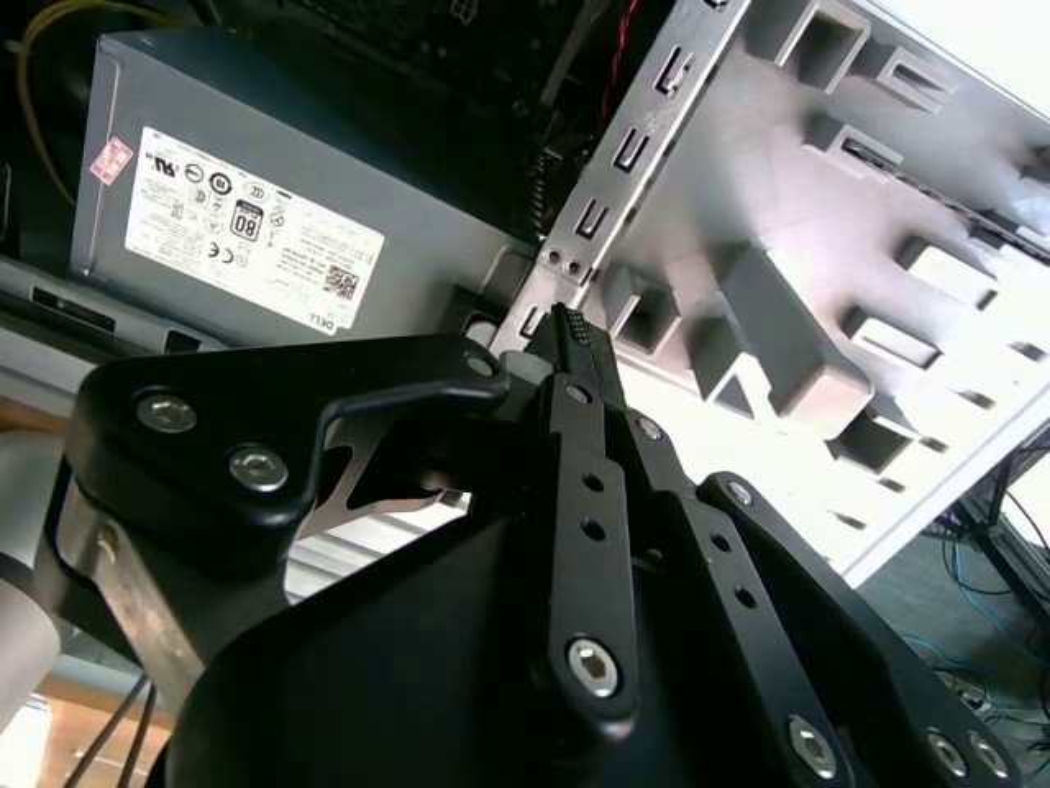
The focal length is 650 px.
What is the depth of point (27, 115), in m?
0.27
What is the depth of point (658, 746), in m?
0.07
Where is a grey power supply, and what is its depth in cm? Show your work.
Position in the image: (281, 196)
Edges: (83, 168), (521, 224)
Size in the image = sqrt((521 - 83)^2 + (224 - 168)^2) = 442 px
True size: about 13.8 cm
Depth = focal length * true size / size in the image = 650 * 13.8 / 442 = 20.3 cm
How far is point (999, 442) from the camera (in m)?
0.43
